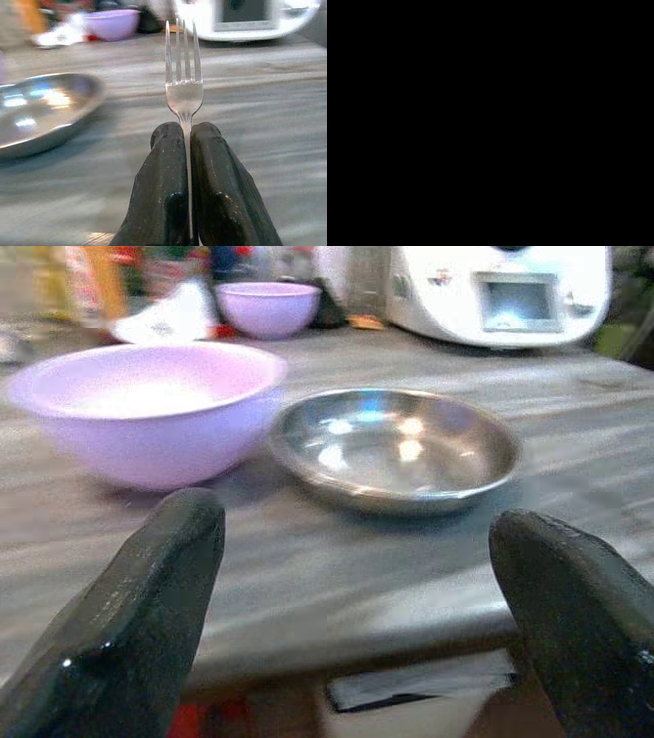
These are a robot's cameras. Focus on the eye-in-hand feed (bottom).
Seen from the camera, which is farther off, the lilac bowl at (147, 404) or the surface at (173, 677)?
A: the surface at (173, 677)
B: the lilac bowl at (147, 404)
=> B
Could you estimate how much farther the surface at (272, 432) is from the camera than the surface at (424, 598)?
A: 0.067 m
B: 0.143 m
=> A
Can you tell how far the steel bowl at (393, 446) is from the camera?
A: 0.607 m
B: 0.155 m
C: 0.307 m
=> C
distance from the steel bowl at (393, 446) to the lilac bowl at (147, 404)?
A: 0.107 m
B: 0.064 m
C: 0.179 m
D: 0.038 m
=> C
Depth reading at the surface at (634, 507)?
A: 0.810 m
B: 0.466 m
C: 0.155 m
D: 0.269 m
=> D
I'd like the distance from the camera to the surface at (398, 384).
A: 0.073 m
B: 0.249 m
C: 0.458 m
D: 0.135 m
=> C
does the surface at (469, 365) sit closer to the lens than the surface at (234, 349) does
A: No
B: Yes
=> A
